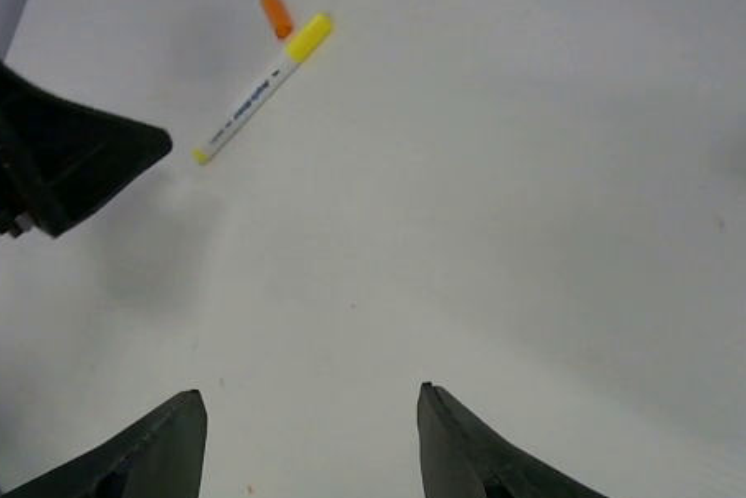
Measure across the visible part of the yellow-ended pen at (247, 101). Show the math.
Actual size: about 12.1 cm
Endpoints: (194, 158), (329, 16)
Size in pixels = sqrt((329 - 194)^2 + (158 - 16)^2) = 196 px
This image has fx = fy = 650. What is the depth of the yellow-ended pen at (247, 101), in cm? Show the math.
Distance = focal length * actual size / size in pixels = 650 * 12.1 / 196 = 40.1 cm
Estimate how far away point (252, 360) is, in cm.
37.0
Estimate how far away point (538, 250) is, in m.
0.281
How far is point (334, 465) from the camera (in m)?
0.324
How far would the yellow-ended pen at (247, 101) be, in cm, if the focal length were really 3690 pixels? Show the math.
Distance = focal length * actual size / size in pixels = 3690 * 12.1 / 196 = 227.8 cm
